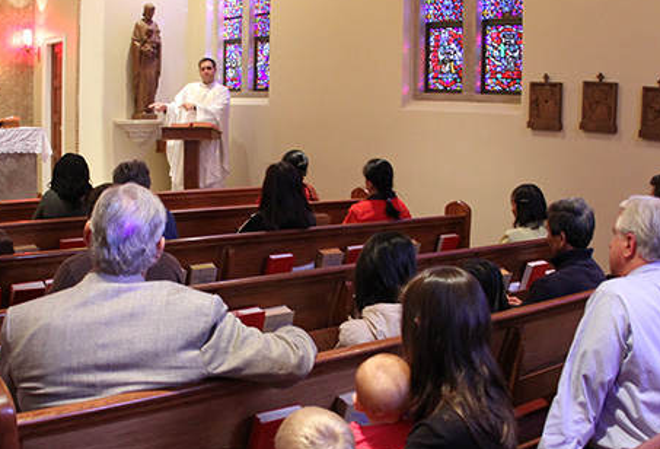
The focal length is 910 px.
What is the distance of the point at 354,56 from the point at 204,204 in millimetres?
2334

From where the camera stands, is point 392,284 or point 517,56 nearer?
point 392,284

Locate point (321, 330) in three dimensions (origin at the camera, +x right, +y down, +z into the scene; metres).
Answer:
(-0.04, 0.47, 4.02)

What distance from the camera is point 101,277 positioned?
84.9 inches

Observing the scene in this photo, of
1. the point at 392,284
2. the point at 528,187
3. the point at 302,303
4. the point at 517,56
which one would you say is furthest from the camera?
the point at 517,56

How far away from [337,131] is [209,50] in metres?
2.60

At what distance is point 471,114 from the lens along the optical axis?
7830 millimetres

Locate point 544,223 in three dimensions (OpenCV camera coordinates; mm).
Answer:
(1202, -3, 5234)

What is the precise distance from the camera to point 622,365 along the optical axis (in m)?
2.51

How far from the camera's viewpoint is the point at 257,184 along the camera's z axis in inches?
405

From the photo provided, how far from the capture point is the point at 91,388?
6.96 ft

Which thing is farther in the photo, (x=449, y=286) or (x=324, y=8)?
(x=324, y=8)

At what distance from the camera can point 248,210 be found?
6.02 meters

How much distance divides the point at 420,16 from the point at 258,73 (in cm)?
265

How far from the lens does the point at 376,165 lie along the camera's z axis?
532 cm

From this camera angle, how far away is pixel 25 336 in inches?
82.4

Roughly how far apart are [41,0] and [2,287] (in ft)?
27.2

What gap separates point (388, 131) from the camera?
8.59m

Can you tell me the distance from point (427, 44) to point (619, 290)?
6.21 meters

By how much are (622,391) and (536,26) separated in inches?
203

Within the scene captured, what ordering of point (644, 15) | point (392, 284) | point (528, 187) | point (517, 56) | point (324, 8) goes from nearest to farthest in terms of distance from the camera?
point (392, 284)
point (528, 187)
point (644, 15)
point (517, 56)
point (324, 8)

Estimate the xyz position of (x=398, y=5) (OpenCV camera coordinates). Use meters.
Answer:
(0.61, -1.99, 8.37)
